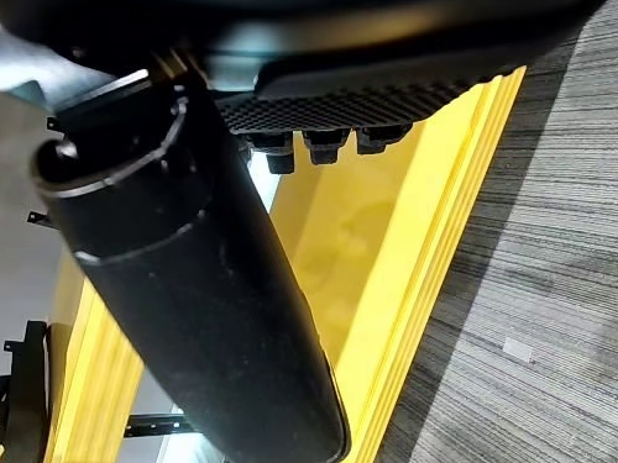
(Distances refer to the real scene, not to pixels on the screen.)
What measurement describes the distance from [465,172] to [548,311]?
0.277 m

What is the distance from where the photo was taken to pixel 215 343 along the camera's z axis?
0.060 meters

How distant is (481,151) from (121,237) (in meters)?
0.465

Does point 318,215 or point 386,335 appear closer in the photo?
point 386,335

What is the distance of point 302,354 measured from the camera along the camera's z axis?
0.228ft

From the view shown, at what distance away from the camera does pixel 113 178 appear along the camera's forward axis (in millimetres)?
47

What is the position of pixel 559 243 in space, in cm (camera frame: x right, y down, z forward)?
(36.2, 2.0, 57.0)

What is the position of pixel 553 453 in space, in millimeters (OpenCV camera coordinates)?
(329, 301, 501)

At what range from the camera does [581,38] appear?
0.618 metres

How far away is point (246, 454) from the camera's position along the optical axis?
7.6 cm

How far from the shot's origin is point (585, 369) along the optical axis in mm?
504

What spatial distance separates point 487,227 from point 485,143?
0.252 m

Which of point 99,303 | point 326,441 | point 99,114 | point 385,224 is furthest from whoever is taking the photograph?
point 385,224

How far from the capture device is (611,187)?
1.775 ft

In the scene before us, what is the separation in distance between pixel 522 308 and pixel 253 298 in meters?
0.629

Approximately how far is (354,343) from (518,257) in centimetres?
31.3

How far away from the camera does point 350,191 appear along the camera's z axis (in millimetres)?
590

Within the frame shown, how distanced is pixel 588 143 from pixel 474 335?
12.89 inches

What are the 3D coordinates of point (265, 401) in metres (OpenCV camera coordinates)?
(-0.009, 0.033, 0.069)

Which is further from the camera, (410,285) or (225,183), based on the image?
(410,285)

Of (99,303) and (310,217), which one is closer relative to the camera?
(99,303)

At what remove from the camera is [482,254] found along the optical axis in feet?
2.146

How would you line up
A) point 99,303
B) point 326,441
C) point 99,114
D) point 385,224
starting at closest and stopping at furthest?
1. point 99,114
2. point 326,441
3. point 99,303
4. point 385,224
